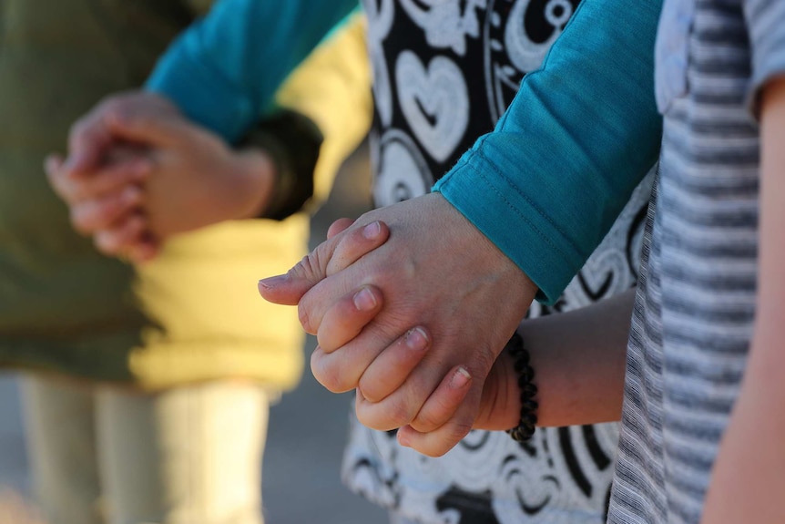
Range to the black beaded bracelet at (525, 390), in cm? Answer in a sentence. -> The range from the camera to the black beaded bracelet at (525, 390) is 70.0 cm.
